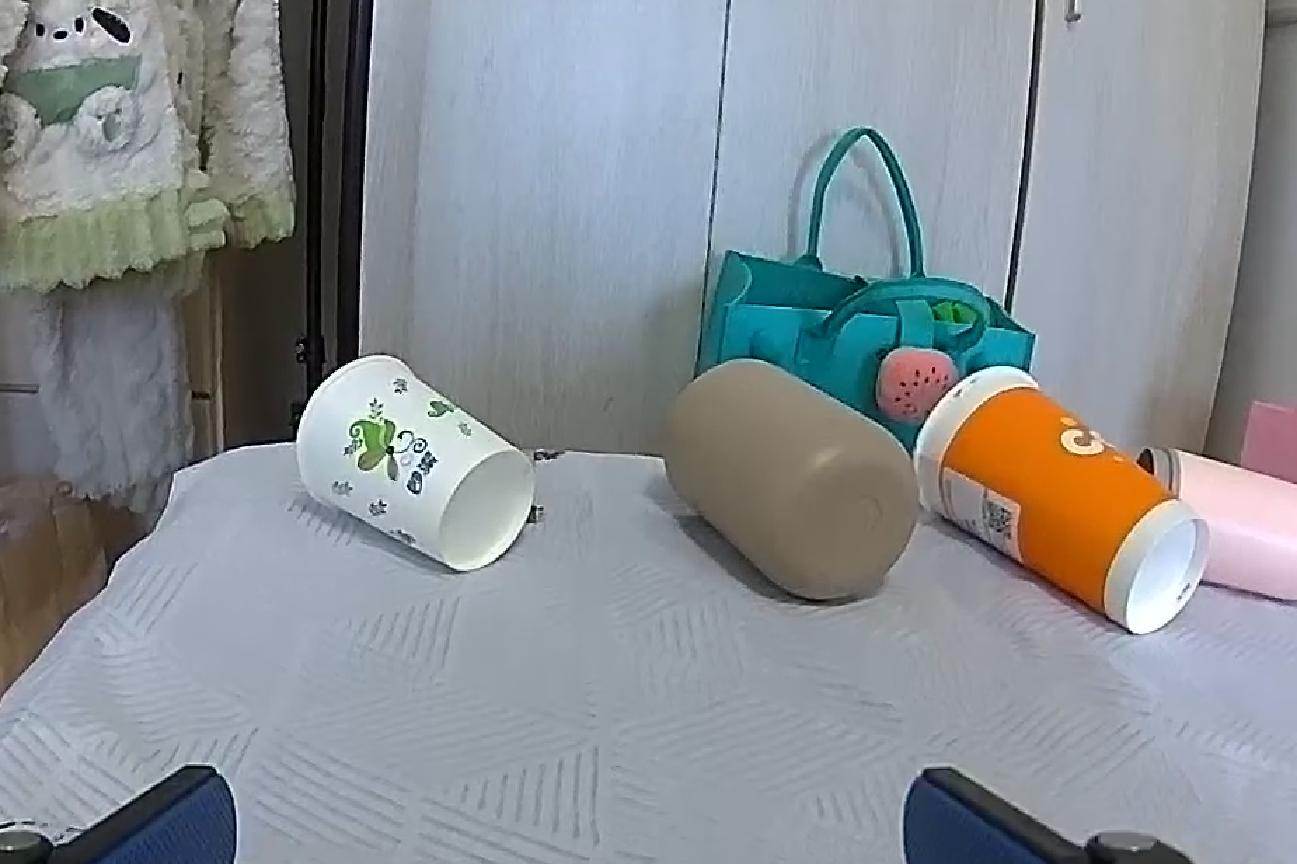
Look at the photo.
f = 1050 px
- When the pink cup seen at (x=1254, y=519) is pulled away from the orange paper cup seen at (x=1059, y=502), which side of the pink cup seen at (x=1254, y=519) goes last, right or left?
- Left
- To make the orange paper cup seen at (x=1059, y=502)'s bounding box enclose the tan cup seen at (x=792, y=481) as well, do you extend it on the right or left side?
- Left
